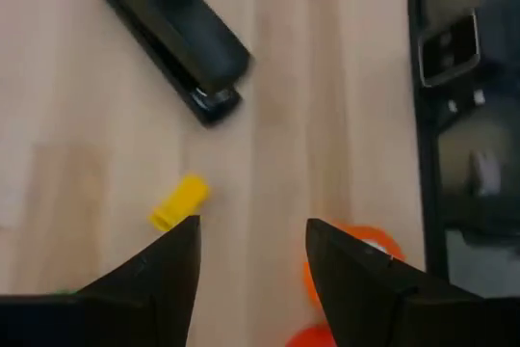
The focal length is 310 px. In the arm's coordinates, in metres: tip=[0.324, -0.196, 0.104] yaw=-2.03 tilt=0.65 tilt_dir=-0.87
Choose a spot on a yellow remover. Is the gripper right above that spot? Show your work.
Yellow remover: at (177, 201)
Spot straight below the gripper: (201, 240)
Error right in the picture ≈ -0.018 m
Error up in the picture ≈ 0.020 m
Picture right, in the arm's axes = (cos(yaw), sin(yaw)) = (cos(-2.03), sin(-2.03)) = (-0.443, -0.896)
Picture up, in the arm's axes = (-sin(yaw), cos(yaw)) = (0.896, -0.443)
Move = error right × picture right + error up × picture up = -0.018 × (-0.443, -0.896) + 0.020 × (0.896, -0.443) = (0.026, 0.007) m
Goal = tip + move = (0.324, -0.196) + (0.026, 0.007) = (0.350, -0.189) m
Distance to move = √(0.026² + 0.007²) = 0.027 m
Lined up (within 0.02 m)? 0.027 ≥ 0.02, so no
